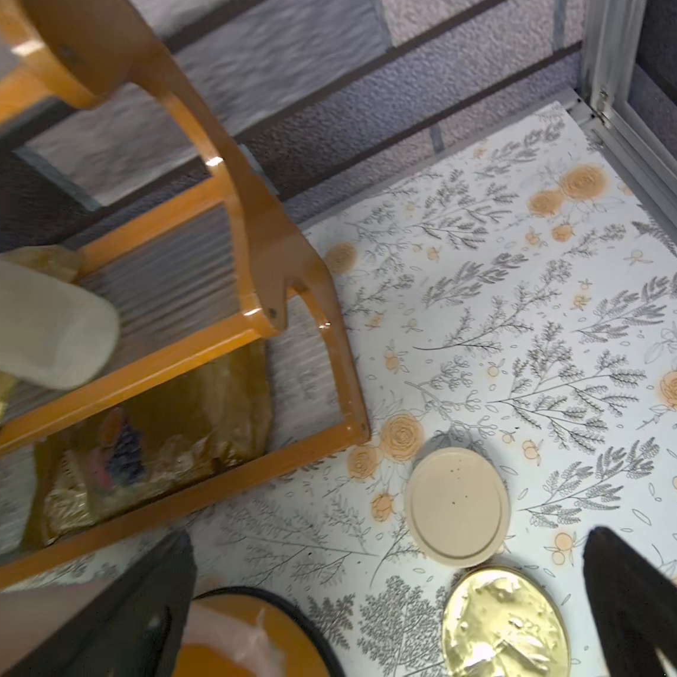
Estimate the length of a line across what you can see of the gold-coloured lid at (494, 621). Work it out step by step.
Physical size ≈ 8.0 cm
Endpoints: (442, 621), (562, 621)
Apparent size = 562 - 442 = 120 px
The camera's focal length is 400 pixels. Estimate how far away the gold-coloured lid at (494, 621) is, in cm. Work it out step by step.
Depth = focal length × physical size / apparent size = 400 × 8.0 / 120 = 26.7 cm
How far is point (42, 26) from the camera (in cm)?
14.5
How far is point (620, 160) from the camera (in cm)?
41.7
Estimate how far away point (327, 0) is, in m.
0.355
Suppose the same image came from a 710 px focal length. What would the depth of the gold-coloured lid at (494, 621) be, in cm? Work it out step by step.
Depth = focal length × physical size / apparent size = 710 × 8.0 / 120 = 47.3 cm
